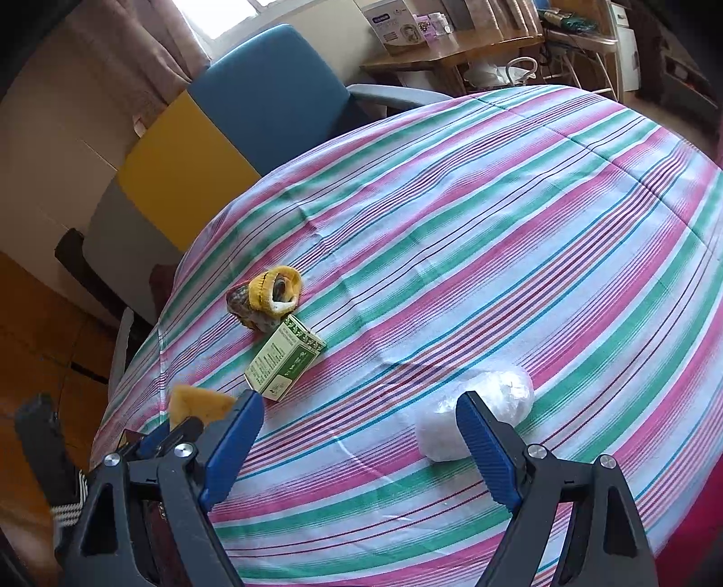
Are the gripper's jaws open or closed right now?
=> The gripper is open.
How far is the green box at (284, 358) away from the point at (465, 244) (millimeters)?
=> about 178 mm
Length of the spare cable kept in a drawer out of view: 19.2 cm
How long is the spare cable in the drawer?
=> 19.2 cm
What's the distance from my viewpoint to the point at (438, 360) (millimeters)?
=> about 187 mm
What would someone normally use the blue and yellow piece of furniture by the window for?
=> Sitting on.
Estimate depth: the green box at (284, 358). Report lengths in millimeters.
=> about 217 mm
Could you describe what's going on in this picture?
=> A gripper with blue pads reaches over a table covered in a striped cloth of pink, green, white and blue. On the cloth are a small green and white box, a shell-like object with a yellow rim, a yellowish-tan piece and a clear plastic-looking bundle. Behind it are a chair with blue and yellow sections, a curtained window and a wooden table with things on it.
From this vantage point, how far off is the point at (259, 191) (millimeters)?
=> about 346 mm
